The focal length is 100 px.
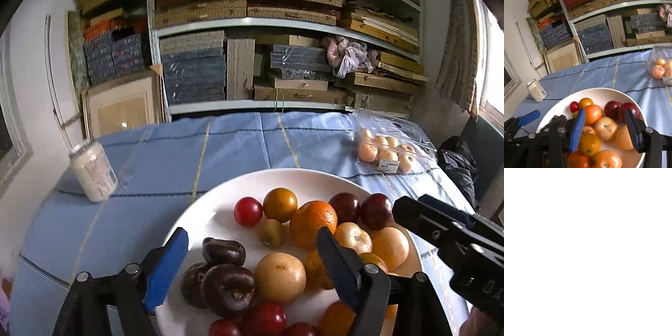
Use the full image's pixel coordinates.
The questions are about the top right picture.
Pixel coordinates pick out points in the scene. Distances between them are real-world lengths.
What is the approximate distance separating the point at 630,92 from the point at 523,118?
265mm

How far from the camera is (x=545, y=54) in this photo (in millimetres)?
1437

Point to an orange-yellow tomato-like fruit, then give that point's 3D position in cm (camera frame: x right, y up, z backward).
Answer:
[606, 130], at (2.9, -8.0, -15.9)

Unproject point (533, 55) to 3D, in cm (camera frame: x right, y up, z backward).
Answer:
(-84.8, 43.0, -134.7)

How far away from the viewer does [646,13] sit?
0.760 m

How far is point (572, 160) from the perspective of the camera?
12.5 centimetres

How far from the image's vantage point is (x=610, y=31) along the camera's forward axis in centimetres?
105.4

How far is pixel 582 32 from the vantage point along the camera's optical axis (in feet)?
3.803

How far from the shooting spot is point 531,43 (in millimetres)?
1300

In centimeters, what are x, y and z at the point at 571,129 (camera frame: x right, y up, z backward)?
(-1.5, -4.0, -8.3)

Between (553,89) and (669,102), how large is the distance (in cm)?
44.1

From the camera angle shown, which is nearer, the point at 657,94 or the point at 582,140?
the point at 582,140

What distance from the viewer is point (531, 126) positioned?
0.994 feet

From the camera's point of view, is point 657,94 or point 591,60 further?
point 591,60

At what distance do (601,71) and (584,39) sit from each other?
0.958 metres

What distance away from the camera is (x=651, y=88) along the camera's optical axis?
23.0cm

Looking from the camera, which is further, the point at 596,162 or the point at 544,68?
the point at 544,68

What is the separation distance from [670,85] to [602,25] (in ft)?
3.513
